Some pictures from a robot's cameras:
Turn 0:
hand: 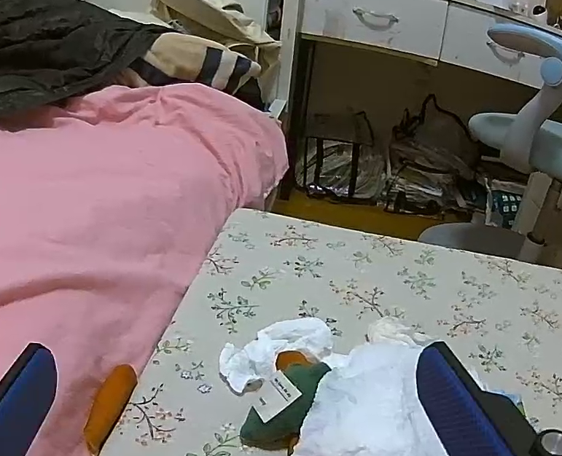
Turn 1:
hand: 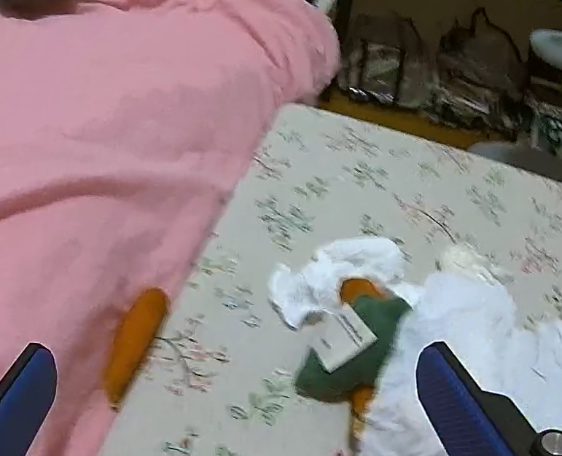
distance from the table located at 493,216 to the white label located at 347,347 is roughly 9.7 inches
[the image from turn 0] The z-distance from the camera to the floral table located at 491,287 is 19.5 inches.
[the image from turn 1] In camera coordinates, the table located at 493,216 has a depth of 15.7 inches.
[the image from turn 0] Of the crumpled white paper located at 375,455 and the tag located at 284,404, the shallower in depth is the crumpled white paper.
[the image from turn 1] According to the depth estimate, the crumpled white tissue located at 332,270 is 11.9 inches from the camera.
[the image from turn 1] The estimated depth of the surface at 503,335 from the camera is 9.5 inches.
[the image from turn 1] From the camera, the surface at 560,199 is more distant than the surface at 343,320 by 7.7 inches.
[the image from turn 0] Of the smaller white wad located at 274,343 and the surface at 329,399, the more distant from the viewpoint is the smaller white wad located at 274,343.
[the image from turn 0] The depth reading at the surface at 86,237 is 14.7 inches.
